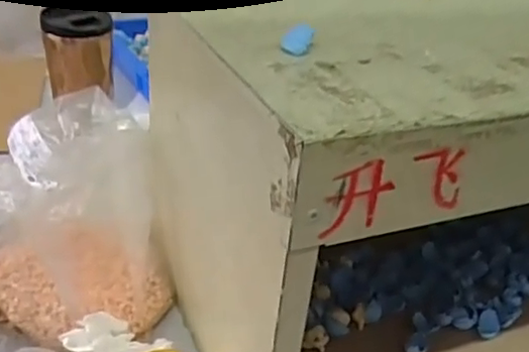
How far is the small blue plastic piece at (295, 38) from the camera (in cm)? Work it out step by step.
Endpoints: (280, 40), (312, 40)
Real span ~ 2.1 cm
Span in pixels = 312 - 280 = 32 px
Focal length ~ 630 px
Depth = focal length * real span / span in pixels = 630 * 2.1 / 32 = 41.3 cm
